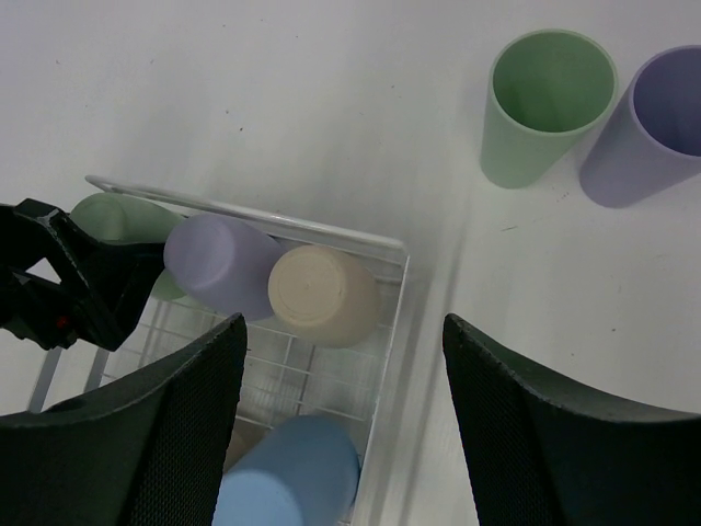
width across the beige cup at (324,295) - 8.1 centimetres
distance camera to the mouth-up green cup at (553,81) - 35.1 centimetres
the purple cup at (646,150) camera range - 29.3 centimetres
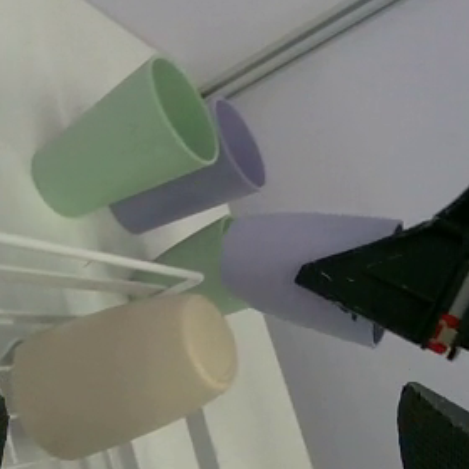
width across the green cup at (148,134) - 7.2 centimetres
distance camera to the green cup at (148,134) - 45.5 centimetres
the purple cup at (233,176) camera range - 54.0 centimetres
